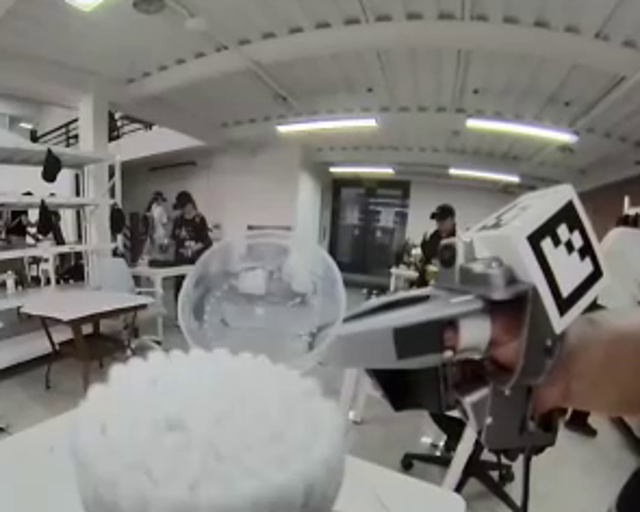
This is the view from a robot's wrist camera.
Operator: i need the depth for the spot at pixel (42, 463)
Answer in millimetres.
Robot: 305
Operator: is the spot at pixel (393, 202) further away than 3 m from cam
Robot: Yes
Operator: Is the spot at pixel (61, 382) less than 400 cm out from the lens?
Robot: Yes
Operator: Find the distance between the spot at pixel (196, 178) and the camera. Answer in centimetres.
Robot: 587.3
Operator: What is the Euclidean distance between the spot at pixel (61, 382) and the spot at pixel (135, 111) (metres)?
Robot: 3.335
